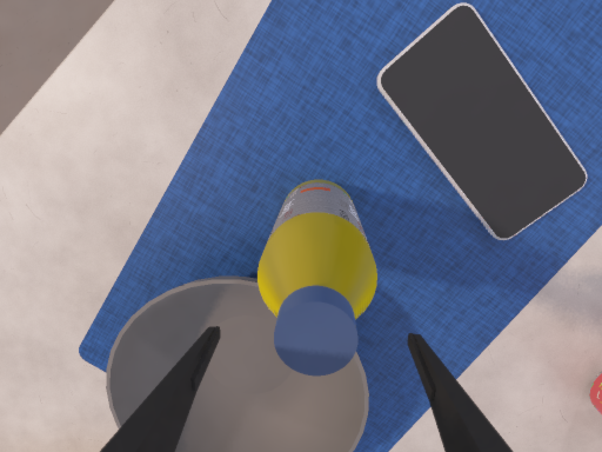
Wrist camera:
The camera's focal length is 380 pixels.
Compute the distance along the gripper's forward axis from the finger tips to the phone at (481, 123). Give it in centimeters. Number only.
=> 15.4
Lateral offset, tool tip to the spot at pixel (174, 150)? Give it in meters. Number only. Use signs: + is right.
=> -0.109
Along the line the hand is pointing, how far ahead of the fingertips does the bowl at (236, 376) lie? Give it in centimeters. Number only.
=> 15.7
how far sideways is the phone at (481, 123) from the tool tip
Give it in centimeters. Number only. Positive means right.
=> +11.6
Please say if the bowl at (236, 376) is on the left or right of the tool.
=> left
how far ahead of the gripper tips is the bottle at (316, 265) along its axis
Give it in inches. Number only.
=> 0.6
